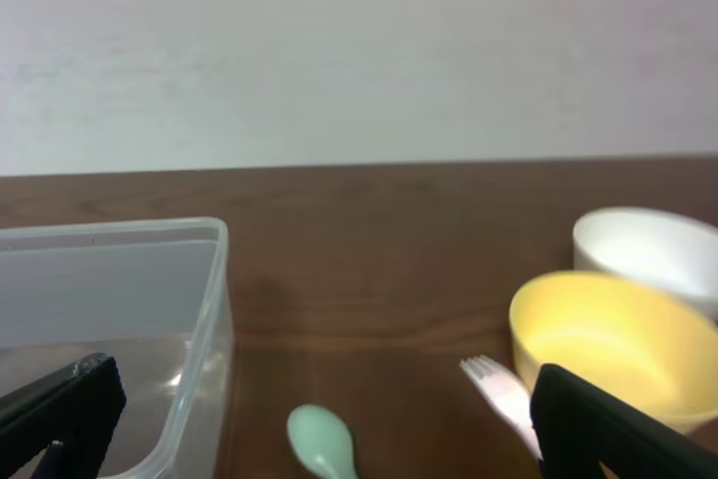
Measured left/right from the fingertips, the container located at [27, 298] sits 21.9 centimetres to the left.
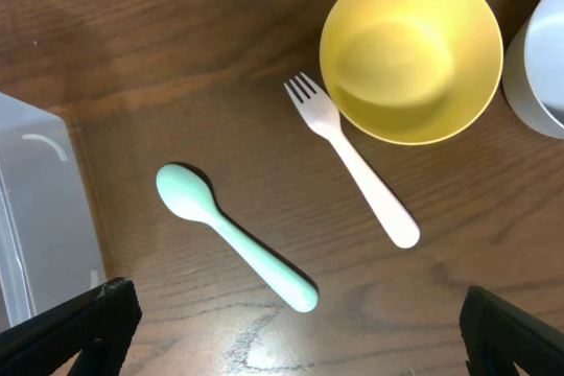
Measured left/right from the fingertips, the yellow cup sits 9.1 centimetres to the right.
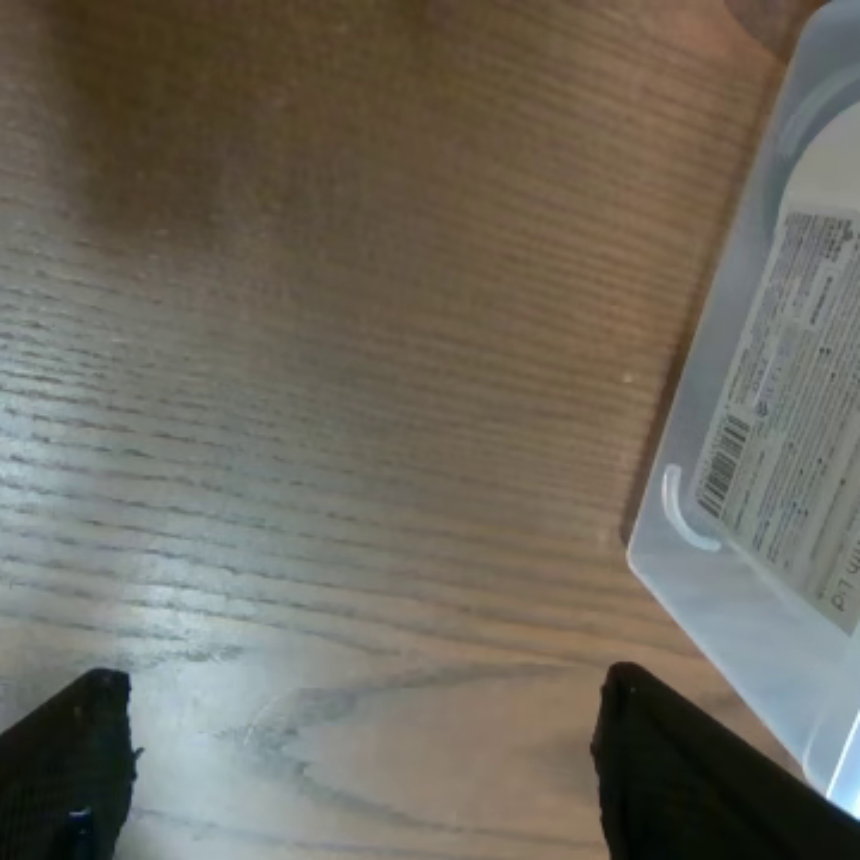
Measured left/right from the fingertips, the container located at [832, 672] sits 9.2 centimetres to the right.
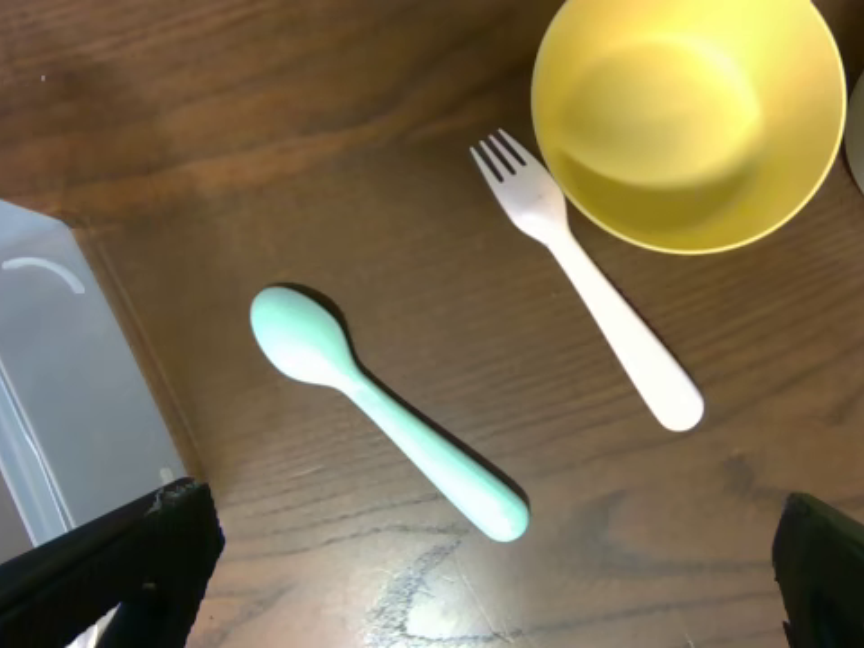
Measured left/right from the fingertips, the yellow cup sits 9.1 centimetres to the right.
